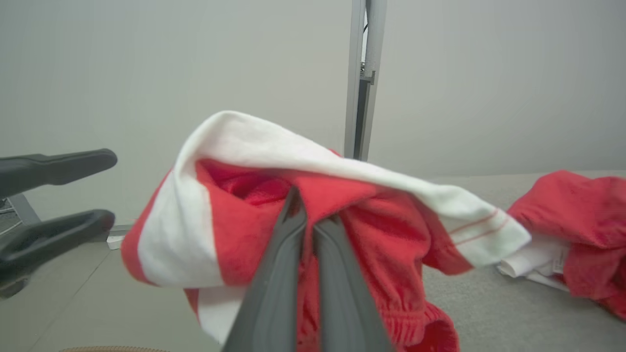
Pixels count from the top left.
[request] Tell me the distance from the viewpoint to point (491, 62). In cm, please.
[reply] It's 60.3 cm away.
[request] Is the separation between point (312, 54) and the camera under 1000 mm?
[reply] yep
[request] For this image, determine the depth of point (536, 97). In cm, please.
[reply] I'd estimate 66.1 cm.
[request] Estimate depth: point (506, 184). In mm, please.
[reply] 393 mm, roughly.
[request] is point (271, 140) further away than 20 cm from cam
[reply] nope
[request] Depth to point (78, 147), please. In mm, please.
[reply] Looks like 599 mm.
